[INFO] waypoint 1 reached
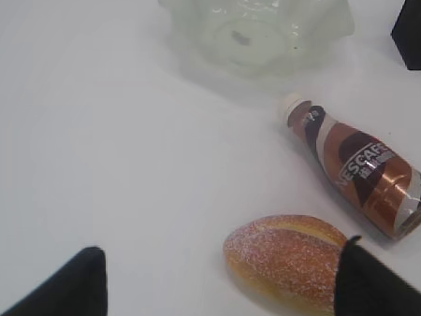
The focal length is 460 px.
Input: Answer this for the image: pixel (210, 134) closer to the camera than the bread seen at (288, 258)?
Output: no
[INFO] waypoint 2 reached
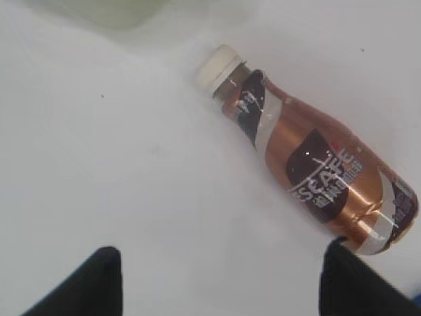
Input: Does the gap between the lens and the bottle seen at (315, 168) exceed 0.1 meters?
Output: yes
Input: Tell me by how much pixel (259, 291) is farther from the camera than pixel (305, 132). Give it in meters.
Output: 0.056 meters
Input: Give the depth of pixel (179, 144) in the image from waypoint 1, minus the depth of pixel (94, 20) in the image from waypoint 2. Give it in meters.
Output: 0.130 meters
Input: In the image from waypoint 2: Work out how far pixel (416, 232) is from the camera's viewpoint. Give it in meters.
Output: 0.336 meters
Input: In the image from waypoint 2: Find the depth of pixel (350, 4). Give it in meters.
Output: 0.324 meters
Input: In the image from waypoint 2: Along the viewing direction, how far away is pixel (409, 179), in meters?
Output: 0.334 meters
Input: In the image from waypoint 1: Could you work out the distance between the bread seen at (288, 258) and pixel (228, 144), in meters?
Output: 0.164 meters
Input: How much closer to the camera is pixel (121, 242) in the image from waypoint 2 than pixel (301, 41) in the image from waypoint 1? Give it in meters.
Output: 0.228 meters
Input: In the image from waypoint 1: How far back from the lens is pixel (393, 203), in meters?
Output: 0.364 meters
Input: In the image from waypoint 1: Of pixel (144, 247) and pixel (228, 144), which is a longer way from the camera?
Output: pixel (228, 144)
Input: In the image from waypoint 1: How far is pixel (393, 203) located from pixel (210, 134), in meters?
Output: 0.182 meters
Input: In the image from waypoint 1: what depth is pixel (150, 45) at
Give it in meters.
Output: 0.540 meters
